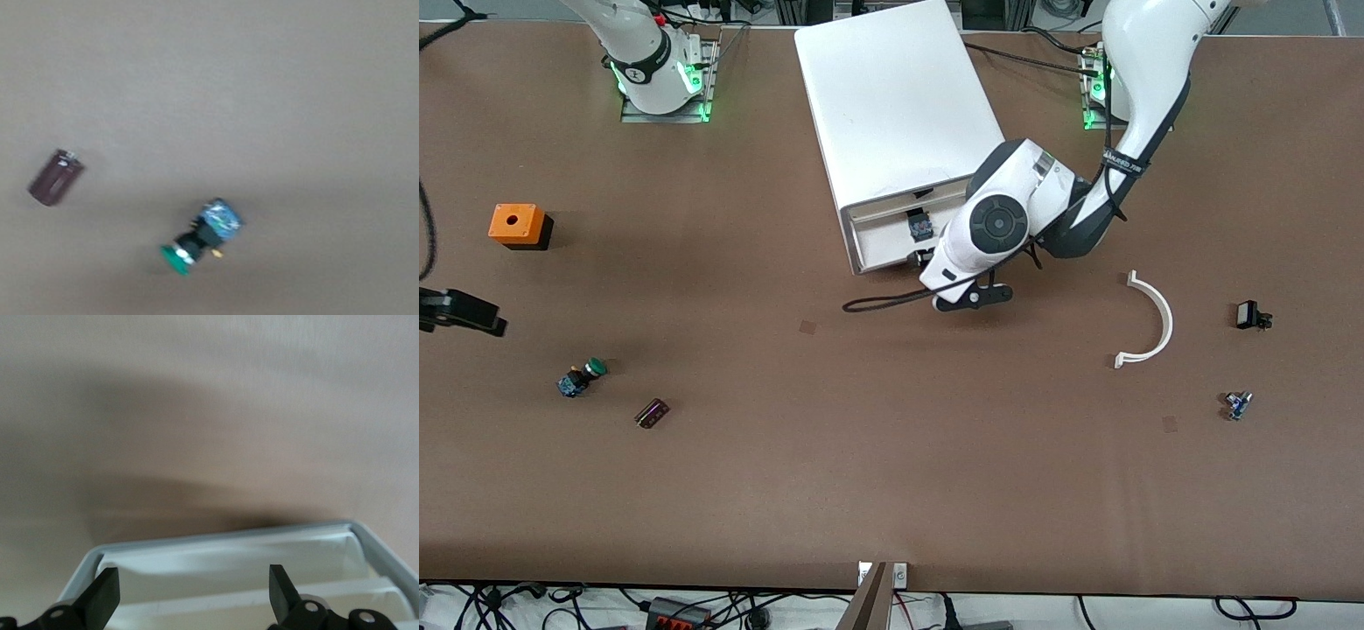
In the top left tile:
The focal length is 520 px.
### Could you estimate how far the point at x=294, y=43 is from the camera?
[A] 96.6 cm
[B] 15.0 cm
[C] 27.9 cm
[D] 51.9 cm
[D]

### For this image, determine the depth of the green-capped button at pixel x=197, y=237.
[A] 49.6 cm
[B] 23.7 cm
[A]

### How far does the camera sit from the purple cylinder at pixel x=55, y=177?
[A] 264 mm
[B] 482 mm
[B]

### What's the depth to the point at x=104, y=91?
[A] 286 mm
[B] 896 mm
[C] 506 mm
[C]

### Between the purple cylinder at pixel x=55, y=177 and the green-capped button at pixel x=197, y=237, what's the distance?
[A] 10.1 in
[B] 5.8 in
[B]

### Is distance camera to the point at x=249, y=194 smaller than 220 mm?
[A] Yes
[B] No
[B]

